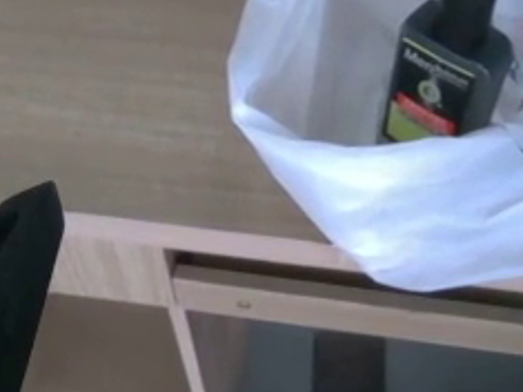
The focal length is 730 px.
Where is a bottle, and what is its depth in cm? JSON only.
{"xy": [455, 63], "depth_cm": 42.2}
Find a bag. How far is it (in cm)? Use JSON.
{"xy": [450, 210], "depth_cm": 40.0}
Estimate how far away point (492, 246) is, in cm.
41.9
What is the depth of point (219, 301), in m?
0.584
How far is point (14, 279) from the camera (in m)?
0.110
